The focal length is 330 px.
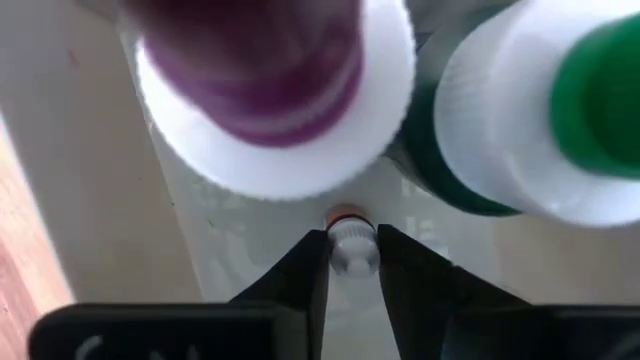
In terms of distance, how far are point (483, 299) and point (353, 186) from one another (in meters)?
0.070

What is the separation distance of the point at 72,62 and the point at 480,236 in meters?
0.153

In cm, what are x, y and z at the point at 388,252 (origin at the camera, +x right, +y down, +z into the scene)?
(1.8, 1.9, 9.0)

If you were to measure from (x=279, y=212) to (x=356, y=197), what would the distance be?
1.19 inches

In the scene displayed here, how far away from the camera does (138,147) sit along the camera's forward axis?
0.381 ft

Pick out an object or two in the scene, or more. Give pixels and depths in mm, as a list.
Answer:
- small bottle [349, 240]: 94 mm

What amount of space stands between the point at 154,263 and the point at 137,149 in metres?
0.041

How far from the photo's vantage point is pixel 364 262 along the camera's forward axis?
3.60 inches

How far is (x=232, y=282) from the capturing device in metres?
0.129

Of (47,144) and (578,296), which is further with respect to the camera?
(578,296)

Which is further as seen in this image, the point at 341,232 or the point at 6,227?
the point at 6,227

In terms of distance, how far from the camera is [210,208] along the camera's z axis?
0.409 feet

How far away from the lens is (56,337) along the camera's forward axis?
3.6cm

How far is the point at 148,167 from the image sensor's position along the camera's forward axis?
119 millimetres

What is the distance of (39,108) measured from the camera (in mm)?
85

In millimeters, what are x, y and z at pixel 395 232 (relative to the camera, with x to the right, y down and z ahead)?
(22, 15, 98)

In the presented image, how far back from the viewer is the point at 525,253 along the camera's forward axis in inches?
5.14

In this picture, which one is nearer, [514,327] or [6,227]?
[514,327]
